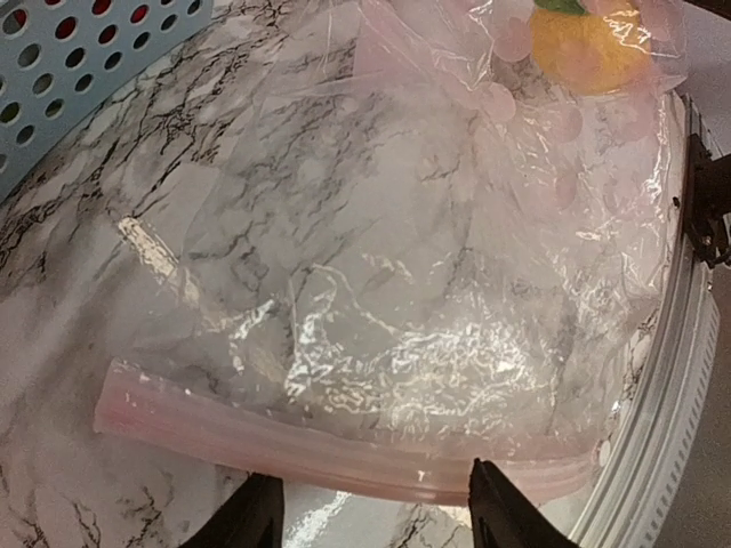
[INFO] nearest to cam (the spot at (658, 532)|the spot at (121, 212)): the spot at (121, 212)
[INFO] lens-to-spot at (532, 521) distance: 2.4 inches
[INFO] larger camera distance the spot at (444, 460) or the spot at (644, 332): the spot at (644, 332)
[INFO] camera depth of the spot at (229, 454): 4.8 inches
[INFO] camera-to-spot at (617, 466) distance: 7.8 inches
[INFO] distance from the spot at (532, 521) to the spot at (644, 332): 9.3 inches
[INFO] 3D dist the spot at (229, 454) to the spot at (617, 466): 9.2 inches
